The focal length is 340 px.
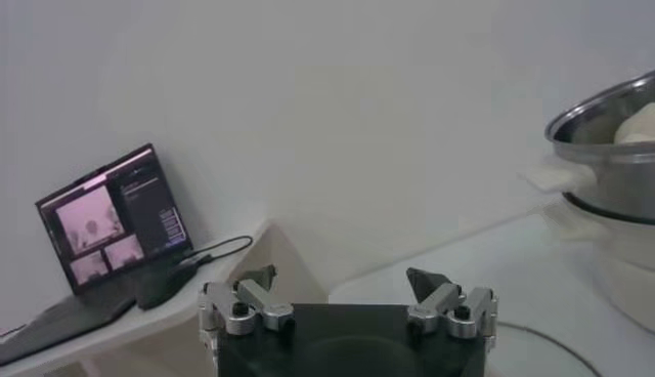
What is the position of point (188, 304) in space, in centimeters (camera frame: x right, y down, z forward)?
(-18.6, 15.2, 44.4)

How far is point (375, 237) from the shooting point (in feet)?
2.406

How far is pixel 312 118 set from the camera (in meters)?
0.690

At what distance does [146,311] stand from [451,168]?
0.588 m

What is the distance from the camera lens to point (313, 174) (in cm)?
72.0

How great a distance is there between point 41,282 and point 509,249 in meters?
1.141

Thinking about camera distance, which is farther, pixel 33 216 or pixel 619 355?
pixel 33 216

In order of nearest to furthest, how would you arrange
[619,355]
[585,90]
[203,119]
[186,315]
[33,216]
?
[619,355]
[186,315]
[585,90]
[203,119]
[33,216]

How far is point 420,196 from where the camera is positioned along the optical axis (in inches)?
27.45

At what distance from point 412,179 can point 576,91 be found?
33.2 cm

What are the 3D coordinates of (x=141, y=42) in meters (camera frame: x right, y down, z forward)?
(-0.396, -0.311, 0.704)

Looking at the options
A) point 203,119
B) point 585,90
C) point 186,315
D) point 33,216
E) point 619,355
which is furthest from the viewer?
point 33,216

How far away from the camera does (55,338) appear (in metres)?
0.527

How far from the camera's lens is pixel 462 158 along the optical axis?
666mm

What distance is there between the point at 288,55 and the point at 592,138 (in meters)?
0.522

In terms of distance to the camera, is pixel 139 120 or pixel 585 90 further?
pixel 139 120

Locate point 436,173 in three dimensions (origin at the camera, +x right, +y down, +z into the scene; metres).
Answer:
(0.218, -0.033, 0.681)

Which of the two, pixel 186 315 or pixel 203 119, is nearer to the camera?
pixel 186 315

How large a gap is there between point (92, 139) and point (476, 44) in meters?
0.849

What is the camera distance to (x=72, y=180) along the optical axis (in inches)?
31.76

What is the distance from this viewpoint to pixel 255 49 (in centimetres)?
67.4

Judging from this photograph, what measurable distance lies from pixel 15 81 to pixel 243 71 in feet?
1.795

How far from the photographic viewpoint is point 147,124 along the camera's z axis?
74.6cm
